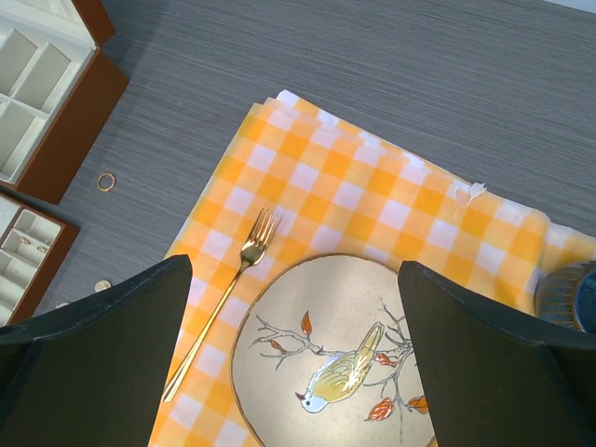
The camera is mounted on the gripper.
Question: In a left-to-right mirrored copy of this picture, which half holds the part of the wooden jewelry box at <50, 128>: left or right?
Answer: right

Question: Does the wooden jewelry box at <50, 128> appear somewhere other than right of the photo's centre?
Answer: yes

